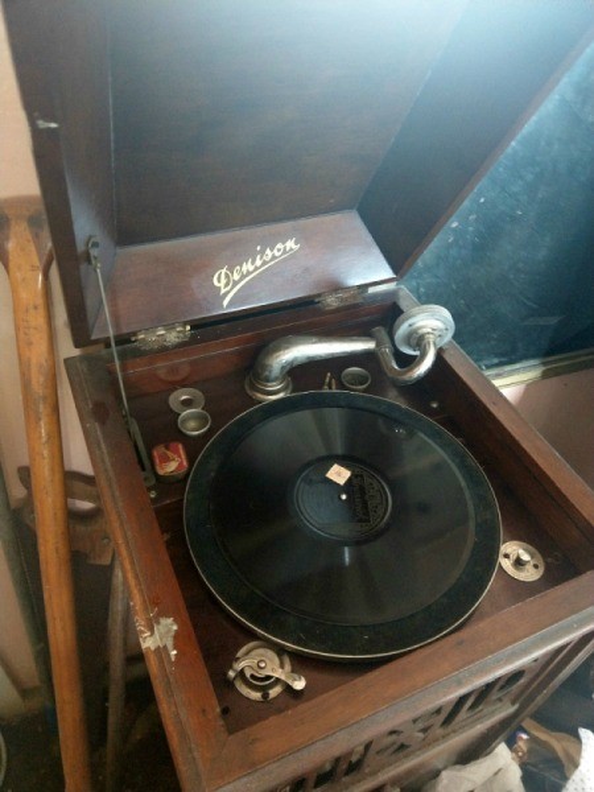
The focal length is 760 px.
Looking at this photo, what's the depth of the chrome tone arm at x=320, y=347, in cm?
81.0 centimeters
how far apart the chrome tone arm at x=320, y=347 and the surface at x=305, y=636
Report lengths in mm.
308 millimeters
